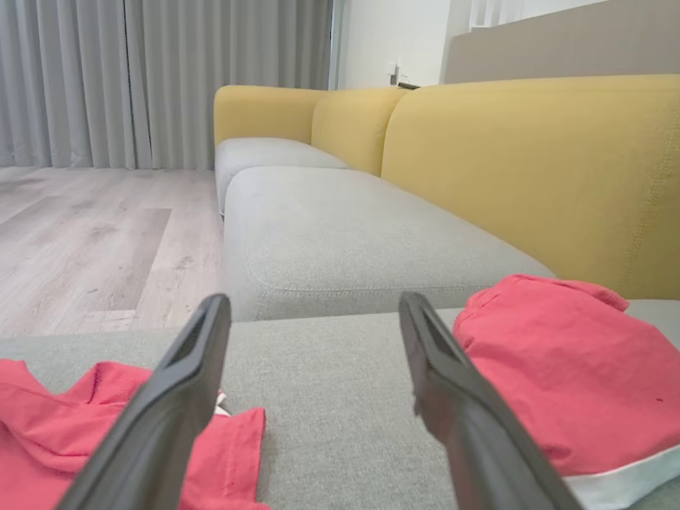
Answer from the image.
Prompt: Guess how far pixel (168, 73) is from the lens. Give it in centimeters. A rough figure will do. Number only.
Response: 319

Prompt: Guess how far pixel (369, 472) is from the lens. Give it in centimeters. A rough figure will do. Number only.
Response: 24

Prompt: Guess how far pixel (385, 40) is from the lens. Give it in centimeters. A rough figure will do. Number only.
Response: 242

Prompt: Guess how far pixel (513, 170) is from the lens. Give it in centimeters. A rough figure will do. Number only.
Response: 97

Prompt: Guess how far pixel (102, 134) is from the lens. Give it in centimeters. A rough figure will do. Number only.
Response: 317

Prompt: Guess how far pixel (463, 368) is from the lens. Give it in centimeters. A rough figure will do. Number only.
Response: 8

